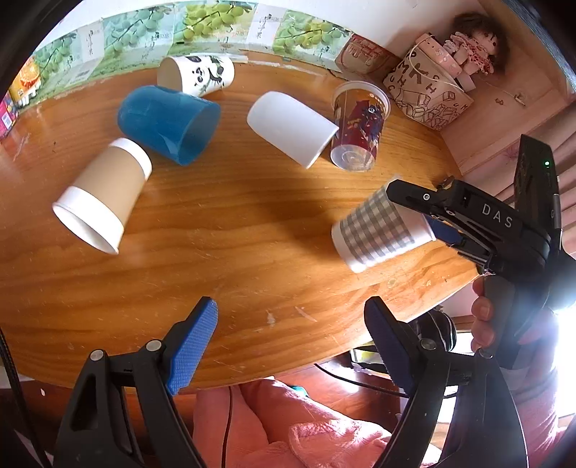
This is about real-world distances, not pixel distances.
The segment joining pixel (419,228) and pixel (399,270) has a length of 12 cm.
With pixel (389,193) set to zero depth, pixel (422,100) sits at 21 cm.
The real-world distance between pixel (318,131) and pixel (422,100) is approximately 39 cm.
Seen from the camera, of pixel (419,228) and pixel (399,270) the further one is pixel (399,270).
